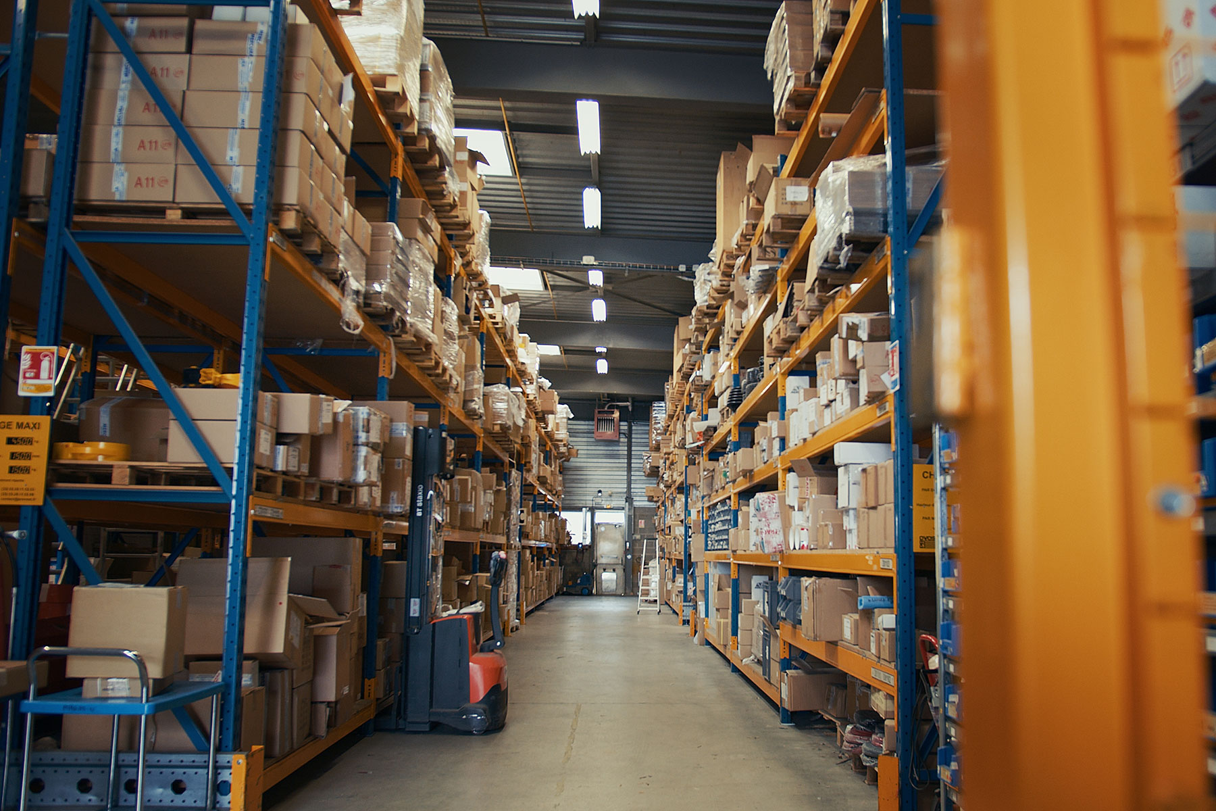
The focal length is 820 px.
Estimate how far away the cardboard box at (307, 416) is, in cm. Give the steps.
Edge pixels: (278, 412), (332, 415)
Actual span ≈ 28.0 cm
Span in the image = √((332 - 278)² + (415 - 412)²) = 54 px
Depth = focal length · actual span / span in the image = 820 · 28.0 / 54 = 425.2 cm
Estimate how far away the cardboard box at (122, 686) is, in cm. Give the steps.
Edge pixels: (82, 687), (171, 683)
Actual span ≈ 36.0 cm
Span in the image = √((171 - 82)² + (687 - 683)²) = 89 px
Depth = focal length · actual span / span in the image = 820 · 36.0 / 89 = 331.7 cm
